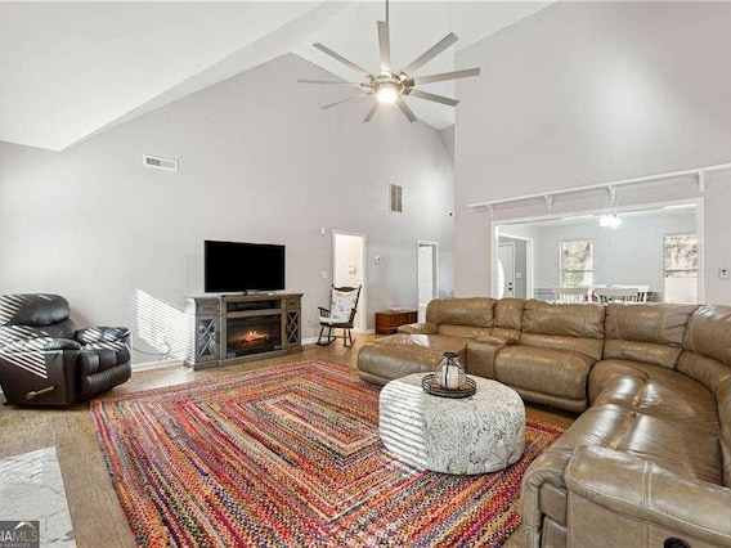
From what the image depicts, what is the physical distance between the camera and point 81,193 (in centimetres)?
435

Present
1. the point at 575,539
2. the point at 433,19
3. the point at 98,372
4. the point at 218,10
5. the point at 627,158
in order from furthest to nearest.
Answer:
1. the point at 433,19
2. the point at 627,158
3. the point at 98,372
4. the point at 218,10
5. the point at 575,539

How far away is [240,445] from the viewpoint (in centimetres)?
260

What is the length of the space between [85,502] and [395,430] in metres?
1.75

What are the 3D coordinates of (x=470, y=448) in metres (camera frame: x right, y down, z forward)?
(0.61, 1.01, 2.16)

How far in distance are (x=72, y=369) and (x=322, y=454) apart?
2.46 meters

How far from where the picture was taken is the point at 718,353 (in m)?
2.41

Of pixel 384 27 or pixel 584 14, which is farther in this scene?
pixel 584 14

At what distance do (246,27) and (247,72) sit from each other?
297cm

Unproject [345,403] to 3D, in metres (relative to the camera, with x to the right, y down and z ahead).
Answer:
(-0.18, 1.18, 3.42)

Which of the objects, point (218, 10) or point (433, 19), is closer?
point (218, 10)

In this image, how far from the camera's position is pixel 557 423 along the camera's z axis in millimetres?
2971

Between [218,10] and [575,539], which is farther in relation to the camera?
[218,10]

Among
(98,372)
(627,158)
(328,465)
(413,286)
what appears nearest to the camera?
(328,465)

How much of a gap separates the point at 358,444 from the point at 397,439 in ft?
1.10

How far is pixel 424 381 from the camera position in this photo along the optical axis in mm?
2607

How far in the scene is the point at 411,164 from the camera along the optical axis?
28.1 feet

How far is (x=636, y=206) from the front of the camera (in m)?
4.21

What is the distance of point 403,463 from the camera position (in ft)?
7.68

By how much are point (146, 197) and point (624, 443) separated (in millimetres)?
5362

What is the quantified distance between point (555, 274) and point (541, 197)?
400cm

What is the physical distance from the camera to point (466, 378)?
103 inches

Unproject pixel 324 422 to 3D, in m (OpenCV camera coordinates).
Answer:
(-0.32, 1.19, 2.98)
